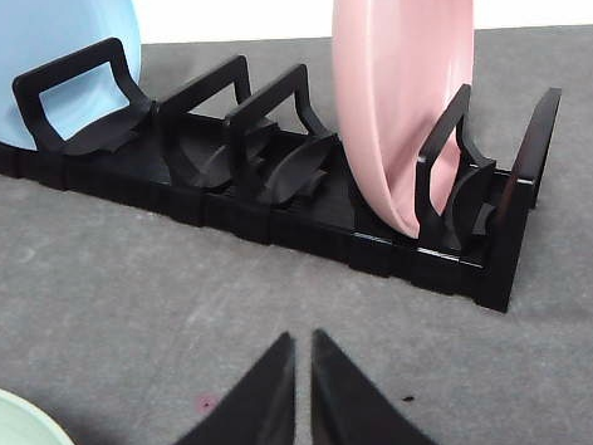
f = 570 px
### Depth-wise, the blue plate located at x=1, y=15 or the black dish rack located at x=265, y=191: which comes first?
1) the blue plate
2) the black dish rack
2

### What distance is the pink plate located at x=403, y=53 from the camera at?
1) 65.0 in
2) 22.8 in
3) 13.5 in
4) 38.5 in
3

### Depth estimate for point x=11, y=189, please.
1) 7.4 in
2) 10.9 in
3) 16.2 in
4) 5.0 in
3

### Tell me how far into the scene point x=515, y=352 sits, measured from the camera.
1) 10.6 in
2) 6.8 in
1

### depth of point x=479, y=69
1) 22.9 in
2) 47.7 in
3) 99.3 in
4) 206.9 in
1

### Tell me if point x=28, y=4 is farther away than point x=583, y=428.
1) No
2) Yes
2

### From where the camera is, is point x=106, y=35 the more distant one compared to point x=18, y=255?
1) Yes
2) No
1

